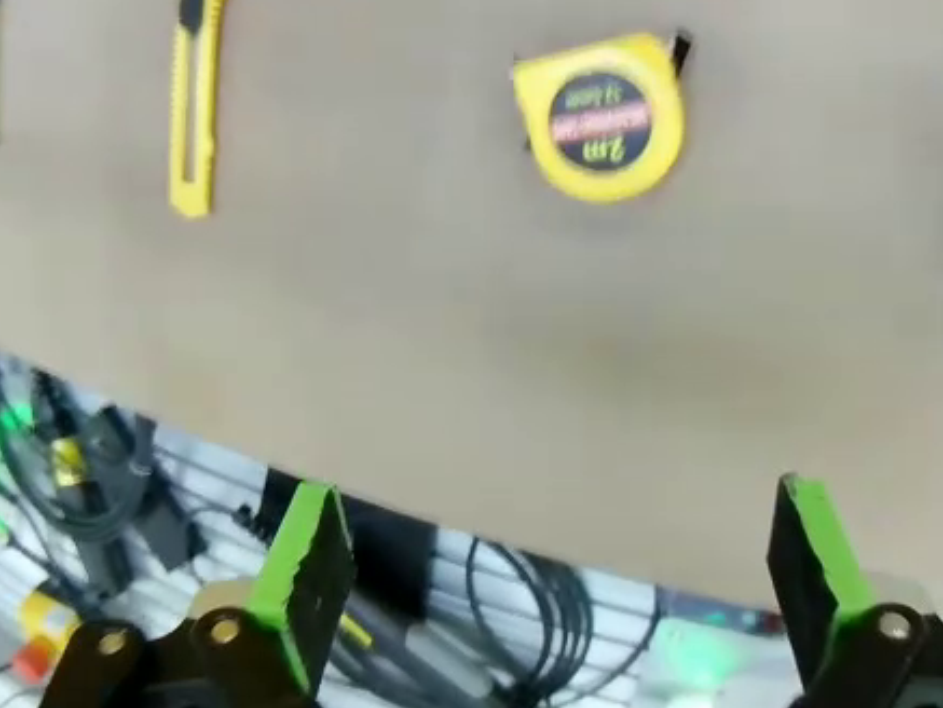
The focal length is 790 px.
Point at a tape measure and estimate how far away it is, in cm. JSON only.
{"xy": [598, 104], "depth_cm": 25.1}
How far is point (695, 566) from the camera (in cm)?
29.8
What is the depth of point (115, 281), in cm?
36.3
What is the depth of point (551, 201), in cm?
28.2
